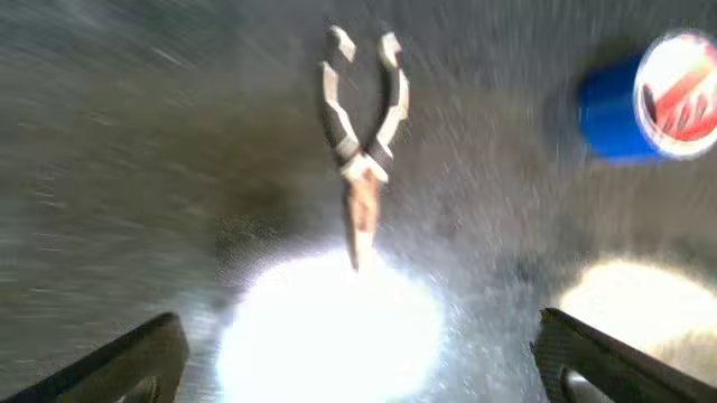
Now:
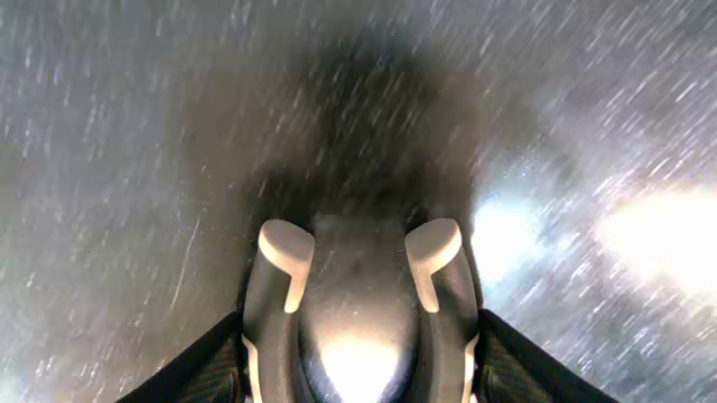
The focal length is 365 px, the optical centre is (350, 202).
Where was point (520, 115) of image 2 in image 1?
[398, 35]
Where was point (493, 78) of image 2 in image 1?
[390, 25]
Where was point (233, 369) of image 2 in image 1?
on the gripper
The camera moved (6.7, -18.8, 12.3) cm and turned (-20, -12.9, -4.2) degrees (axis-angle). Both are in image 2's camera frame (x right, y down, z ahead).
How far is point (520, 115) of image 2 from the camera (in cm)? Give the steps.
Same point in image 1: (398, 35)
Lens distortion: small
Without the rotation = (398, 35) rotated by (20, 12.9, 4.2) degrees = (537, -171)
Shift in y = -171 - 115 = -286 px
Pixels from centre = -171 - 202 = -373 px
Depth = (focal length × move down - pixels from centre × move ahead) / shift = (365 × (-18.8) - (-373) × 12.3) / (-286) = (-6862 - (-4587.9)) / (-286) = -2274.1 / (-286) = 8.0 cm
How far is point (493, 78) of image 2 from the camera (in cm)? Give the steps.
Same point in image 1: (390, 25)
Lens distortion: small
Without the rotation = (390, 25) rotated by (20, 12.9, 4.2) degrees = (528, -188)
Shift in y = -188 - 78 = -266 px
Pixels from centre = -188 - 202 = -390 px
Depth = (focal length × move down - pixels from centre × move ahead) / shift = (365 × (-18.8) - (-390) × 12.3) / (-266) = (-6862 - (-4797)) / (-266) = -2065 / (-266) = 7.8 cm
